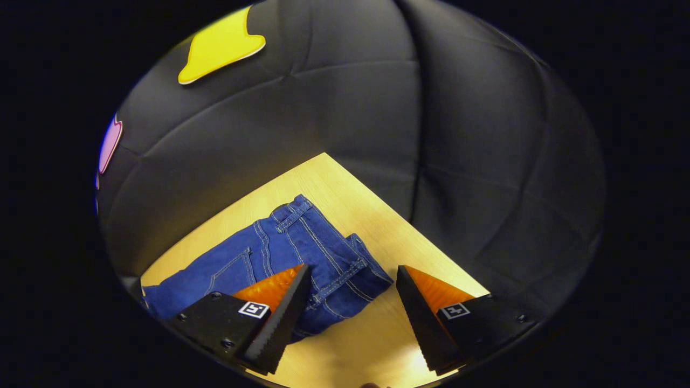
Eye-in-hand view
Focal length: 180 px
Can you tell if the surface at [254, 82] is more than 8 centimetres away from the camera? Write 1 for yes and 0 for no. 1
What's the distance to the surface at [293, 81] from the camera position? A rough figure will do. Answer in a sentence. The z-distance from the camera to the surface at [293, 81] is 18 centimetres.
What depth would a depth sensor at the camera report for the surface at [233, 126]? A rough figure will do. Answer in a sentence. The surface at [233, 126] is at a depth of 18 centimetres.
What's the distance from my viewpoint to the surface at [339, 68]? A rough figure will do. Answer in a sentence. The camera is separated from the surface at [339, 68] by 19 centimetres.
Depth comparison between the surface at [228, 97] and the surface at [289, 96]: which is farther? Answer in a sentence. Of the surface at [228, 97] and the surface at [289, 96], the camera is farther from the surface at [289, 96].
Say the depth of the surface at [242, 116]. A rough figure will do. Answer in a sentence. The distance from the camera to the surface at [242, 116] is 18 centimetres.
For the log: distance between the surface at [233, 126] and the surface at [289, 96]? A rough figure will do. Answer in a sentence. In the real scene, the surface at [233, 126] and the surface at [289, 96] are separated by 9 centimetres, point to point.
